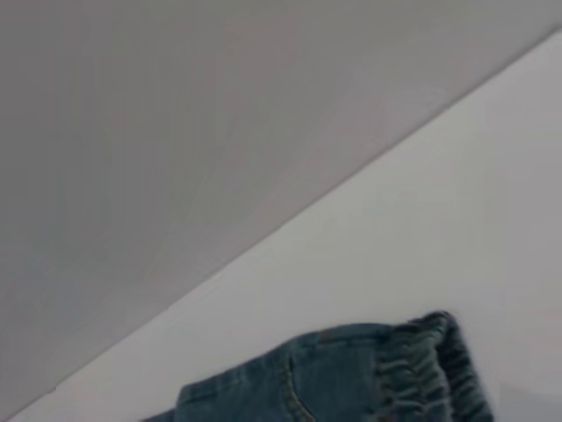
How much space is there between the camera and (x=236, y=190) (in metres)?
0.460

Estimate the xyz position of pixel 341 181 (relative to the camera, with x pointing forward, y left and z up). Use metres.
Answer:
(0.479, -0.049, 0.028)

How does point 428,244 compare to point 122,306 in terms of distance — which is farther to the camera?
point 122,306

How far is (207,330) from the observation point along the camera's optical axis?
0.504 metres

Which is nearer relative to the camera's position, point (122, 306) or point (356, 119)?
point (356, 119)

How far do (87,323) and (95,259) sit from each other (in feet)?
0.364

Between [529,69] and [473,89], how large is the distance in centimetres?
4.2

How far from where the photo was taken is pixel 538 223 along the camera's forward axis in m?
0.334

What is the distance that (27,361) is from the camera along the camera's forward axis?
597 millimetres

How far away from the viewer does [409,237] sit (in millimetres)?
396

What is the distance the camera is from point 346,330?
373mm

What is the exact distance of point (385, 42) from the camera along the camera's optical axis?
0.378 m

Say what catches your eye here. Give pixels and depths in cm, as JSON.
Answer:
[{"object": "waistband", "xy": [421, 360], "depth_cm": 31.1}]

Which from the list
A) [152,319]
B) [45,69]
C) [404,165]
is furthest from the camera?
[152,319]

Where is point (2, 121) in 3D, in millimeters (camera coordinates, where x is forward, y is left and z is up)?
(364, 193, 62)

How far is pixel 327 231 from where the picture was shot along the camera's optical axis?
46.2cm

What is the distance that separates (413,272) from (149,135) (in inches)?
8.51

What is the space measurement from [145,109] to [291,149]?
0.121 m
